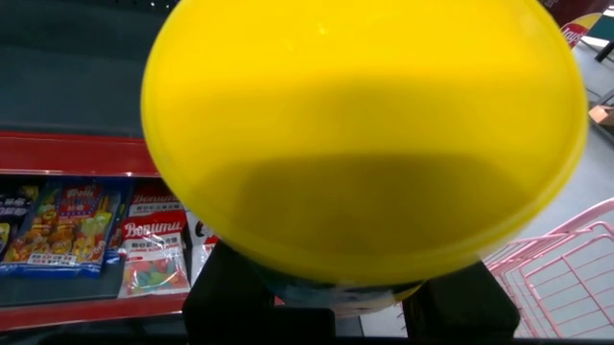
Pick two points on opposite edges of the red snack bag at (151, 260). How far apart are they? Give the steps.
Real size ≈ 16.2 cm
Edge pixels: (149, 215), (154, 293)
Size in pixels = √((154 − 149)² + (293 − 215)²) = 78 px
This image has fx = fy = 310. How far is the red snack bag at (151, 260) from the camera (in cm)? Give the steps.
Depth = focal length × real size ÷ size in pixels = 310 × 16.2 ÷ 78 = 64.4 cm
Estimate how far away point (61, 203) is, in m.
0.65
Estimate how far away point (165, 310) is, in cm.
60.9
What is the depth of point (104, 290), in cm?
59.4
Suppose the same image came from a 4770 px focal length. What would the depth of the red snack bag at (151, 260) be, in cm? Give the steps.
Depth = focal length × real size ÷ size in pixels = 4770 × 16.2 ÷ 78 = 990.7 cm
